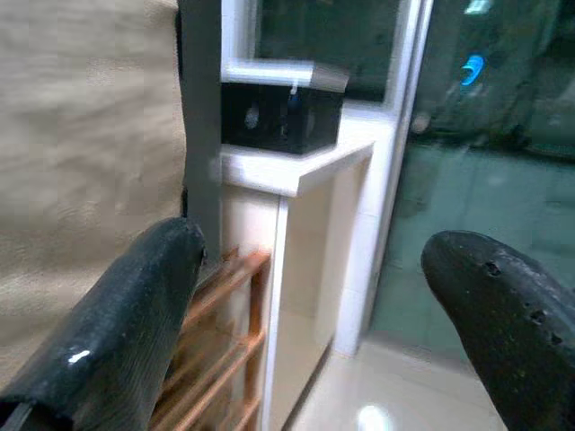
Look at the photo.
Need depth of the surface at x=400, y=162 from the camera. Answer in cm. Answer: 102.4 cm
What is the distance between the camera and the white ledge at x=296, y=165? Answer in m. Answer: 0.639 m
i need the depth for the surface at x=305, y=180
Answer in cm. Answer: 60.6 cm
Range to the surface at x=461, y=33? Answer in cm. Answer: 92.7 cm
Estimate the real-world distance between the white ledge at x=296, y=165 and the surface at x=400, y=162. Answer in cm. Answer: 49.7 cm
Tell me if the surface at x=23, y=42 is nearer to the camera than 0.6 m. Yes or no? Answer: yes
